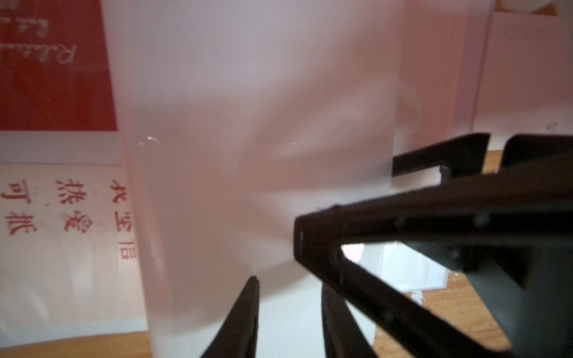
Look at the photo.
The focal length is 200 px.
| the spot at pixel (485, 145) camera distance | 10.0 cm. |
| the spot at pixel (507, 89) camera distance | 15.5 cm. |
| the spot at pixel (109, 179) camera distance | 11.6 cm. |
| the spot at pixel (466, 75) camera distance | 14.6 cm. |
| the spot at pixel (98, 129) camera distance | 10.9 cm. |
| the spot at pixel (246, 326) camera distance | 6.9 cm. |
